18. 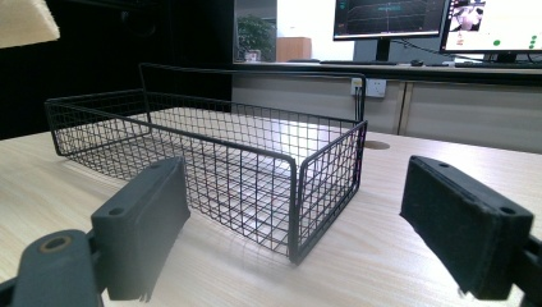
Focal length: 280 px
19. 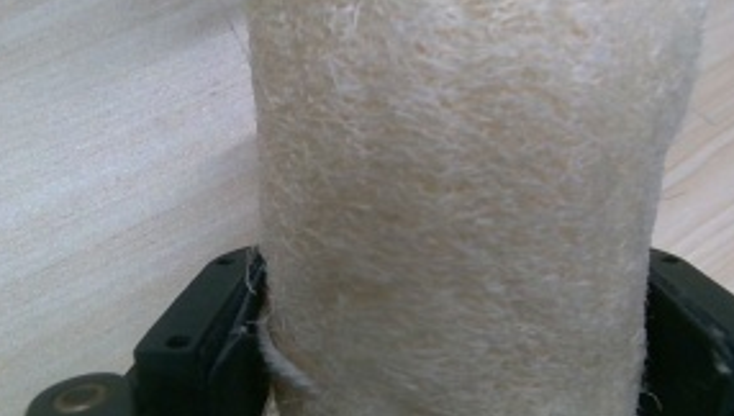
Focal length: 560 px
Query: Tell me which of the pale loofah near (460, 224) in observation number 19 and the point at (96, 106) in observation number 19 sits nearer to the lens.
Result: The pale loofah near (460, 224) in observation number 19
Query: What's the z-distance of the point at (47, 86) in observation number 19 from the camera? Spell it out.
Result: One hundred thirty-seven millimetres
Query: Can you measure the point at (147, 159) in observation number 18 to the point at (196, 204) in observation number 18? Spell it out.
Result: One hundred seventy millimetres
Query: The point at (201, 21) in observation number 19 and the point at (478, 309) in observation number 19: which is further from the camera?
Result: The point at (201, 21) in observation number 19
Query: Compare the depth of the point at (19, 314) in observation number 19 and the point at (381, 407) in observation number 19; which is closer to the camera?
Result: The point at (381, 407) in observation number 19
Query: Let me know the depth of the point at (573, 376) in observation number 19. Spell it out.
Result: Sixty-six millimetres
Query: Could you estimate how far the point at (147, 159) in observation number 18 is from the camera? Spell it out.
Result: Four hundred twenty-six millimetres
